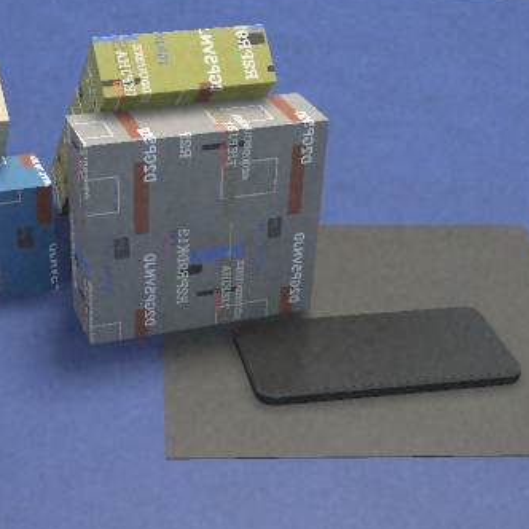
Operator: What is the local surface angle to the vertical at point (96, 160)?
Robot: 0 degrees
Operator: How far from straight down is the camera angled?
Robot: 61 degrees
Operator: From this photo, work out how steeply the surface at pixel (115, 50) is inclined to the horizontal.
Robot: 45 degrees
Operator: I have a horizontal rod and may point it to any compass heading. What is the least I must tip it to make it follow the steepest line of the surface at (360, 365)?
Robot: 0 degrees
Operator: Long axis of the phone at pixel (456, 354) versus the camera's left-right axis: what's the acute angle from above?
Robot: 13 degrees
